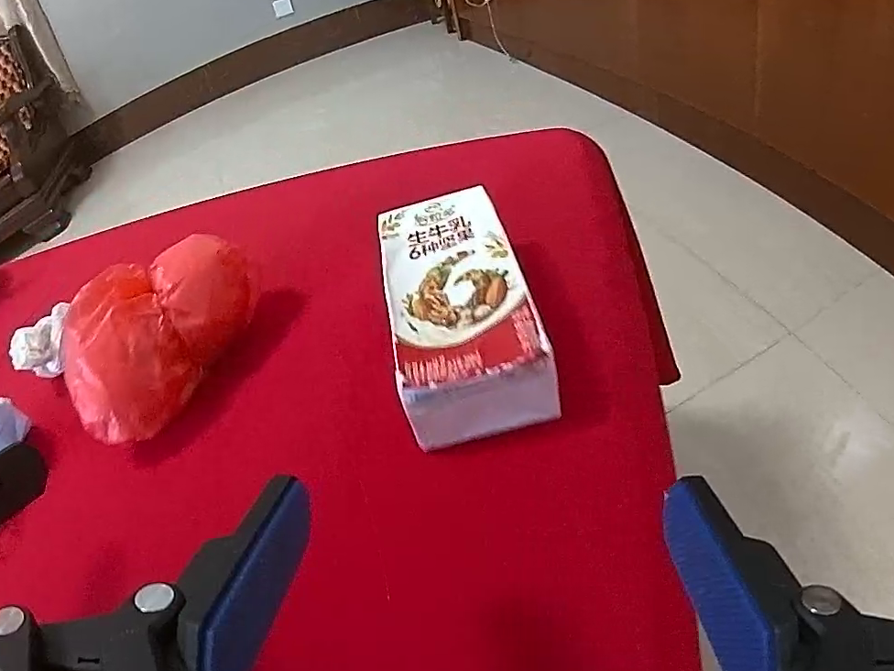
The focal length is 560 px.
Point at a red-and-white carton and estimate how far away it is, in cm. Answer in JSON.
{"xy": [471, 349], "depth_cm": 18.2}
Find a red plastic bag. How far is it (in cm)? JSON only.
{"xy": [140, 336], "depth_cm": 21.1}
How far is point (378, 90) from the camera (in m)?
1.839
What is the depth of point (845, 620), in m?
0.061
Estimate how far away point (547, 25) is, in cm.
147.9
